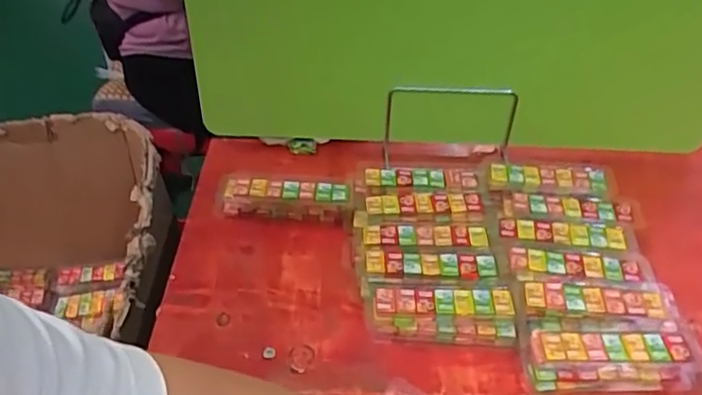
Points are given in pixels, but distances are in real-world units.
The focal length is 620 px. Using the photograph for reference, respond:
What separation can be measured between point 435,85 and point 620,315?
12.42 inches

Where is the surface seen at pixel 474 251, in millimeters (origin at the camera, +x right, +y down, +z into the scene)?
(118, 52, 590)

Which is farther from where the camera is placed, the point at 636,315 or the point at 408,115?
the point at 408,115

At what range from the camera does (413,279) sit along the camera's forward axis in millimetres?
567

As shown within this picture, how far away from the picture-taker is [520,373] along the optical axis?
525 mm

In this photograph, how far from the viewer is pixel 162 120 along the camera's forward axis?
1.321m

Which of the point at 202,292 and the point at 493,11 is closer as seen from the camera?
the point at 493,11

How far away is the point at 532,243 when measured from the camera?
60.7cm

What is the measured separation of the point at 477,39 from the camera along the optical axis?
56.9cm

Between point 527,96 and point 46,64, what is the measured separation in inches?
47.65

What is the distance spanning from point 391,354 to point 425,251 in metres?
0.105

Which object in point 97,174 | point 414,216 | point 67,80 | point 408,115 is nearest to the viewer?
point 414,216

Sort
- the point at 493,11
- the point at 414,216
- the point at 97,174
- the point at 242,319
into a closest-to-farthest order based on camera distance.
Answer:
1. the point at 493,11
2. the point at 242,319
3. the point at 414,216
4. the point at 97,174

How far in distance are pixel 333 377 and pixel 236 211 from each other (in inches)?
8.91

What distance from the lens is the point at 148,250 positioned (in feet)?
2.351

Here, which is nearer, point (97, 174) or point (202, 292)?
point (202, 292)

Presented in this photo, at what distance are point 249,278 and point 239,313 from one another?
0.040 meters

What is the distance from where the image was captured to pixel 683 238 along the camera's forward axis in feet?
2.171

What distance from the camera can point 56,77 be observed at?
4.850 feet

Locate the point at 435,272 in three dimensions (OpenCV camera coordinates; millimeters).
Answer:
(78, 70, 574)

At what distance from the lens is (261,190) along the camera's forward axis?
2.142 ft

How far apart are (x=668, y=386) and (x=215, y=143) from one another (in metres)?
0.555

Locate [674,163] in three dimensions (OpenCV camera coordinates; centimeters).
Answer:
(39.2, -4.1, 75.0)
